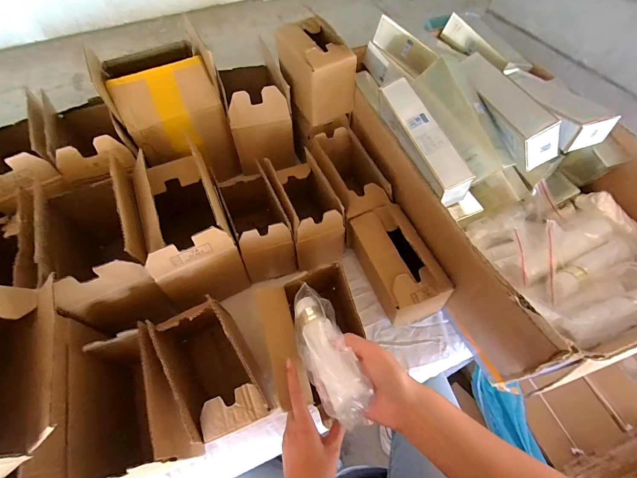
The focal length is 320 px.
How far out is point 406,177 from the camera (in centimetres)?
52.1

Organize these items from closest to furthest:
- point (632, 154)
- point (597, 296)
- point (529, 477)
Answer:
point (529, 477) → point (597, 296) → point (632, 154)

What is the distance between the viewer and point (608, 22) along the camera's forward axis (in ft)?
2.04

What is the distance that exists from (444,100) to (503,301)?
307 millimetres

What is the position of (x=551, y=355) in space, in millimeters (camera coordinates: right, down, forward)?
(263, 131, 362)

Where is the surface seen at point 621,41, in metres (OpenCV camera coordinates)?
(0.585, -0.381, 0.615)

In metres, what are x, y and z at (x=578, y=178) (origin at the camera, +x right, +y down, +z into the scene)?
(0.453, -0.106, 0.557)

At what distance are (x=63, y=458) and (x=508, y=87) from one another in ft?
2.40

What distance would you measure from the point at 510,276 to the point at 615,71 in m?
0.53

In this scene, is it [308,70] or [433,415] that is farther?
[308,70]

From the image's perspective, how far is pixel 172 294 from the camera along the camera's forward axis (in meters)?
0.51

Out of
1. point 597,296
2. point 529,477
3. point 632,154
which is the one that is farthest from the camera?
point 632,154

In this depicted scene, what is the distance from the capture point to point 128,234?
0.44 metres

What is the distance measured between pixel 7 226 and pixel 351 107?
64.2 cm

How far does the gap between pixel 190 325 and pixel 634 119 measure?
37.48 inches

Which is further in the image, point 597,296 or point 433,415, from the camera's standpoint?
point 597,296

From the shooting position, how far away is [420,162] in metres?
0.47

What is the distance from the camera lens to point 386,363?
1.133 feet

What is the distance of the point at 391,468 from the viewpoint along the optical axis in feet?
1.87

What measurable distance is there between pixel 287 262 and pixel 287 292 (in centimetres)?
11.3

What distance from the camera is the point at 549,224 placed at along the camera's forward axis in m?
0.47

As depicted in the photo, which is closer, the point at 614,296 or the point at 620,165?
the point at 614,296

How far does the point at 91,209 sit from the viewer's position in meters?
0.62
